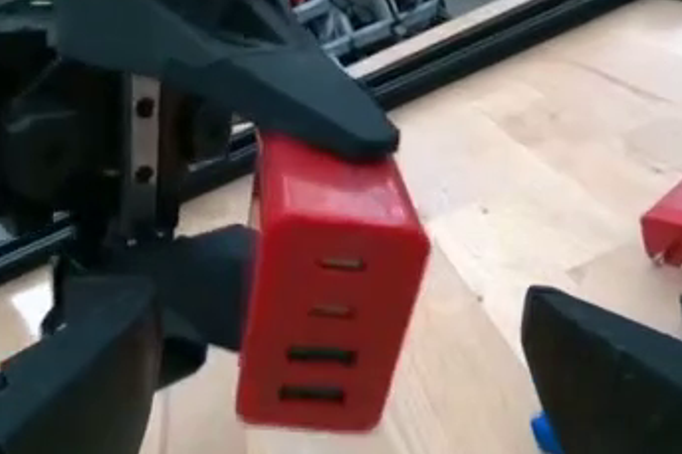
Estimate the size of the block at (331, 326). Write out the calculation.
Actual span ≈ 4.9 cm
Opposite edges: (323, 431), (346, 160)
Span in the image = √((346 - 323)² + (431 - 160)²) = 272 px
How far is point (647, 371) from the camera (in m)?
0.07
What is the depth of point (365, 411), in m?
0.12
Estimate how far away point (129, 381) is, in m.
0.09
